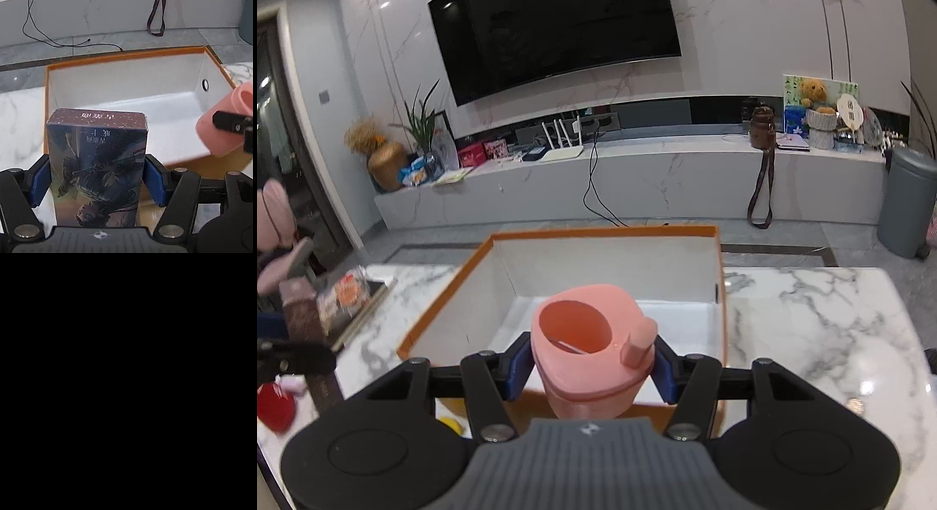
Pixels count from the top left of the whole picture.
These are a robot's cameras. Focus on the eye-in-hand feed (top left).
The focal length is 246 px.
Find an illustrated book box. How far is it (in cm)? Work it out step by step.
Location: (96, 167)
Opposite edges: (50, 166), (142, 171)
Span in pixels = sqrt((142 - 50)^2 + (171 - 166)^2) = 92 px
Real span ≈ 4.7 cm
Distance from the camera = focal length * real span / span in pixels = 246 * 4.7 / 92 = 12.6 cm
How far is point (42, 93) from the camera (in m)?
0.520
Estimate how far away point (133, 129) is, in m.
0.112
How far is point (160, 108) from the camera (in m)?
0.463
